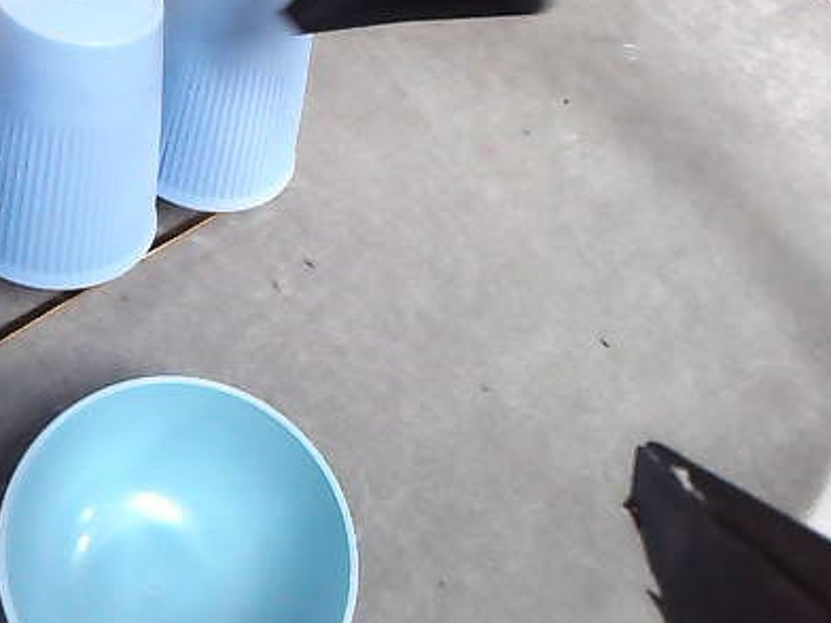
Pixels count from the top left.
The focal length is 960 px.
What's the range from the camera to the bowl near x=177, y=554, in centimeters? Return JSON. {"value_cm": 35.8}
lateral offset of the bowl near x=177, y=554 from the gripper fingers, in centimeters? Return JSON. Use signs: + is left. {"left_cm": 4.0}
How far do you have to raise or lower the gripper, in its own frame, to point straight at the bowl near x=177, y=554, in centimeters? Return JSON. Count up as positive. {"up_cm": -16.2}
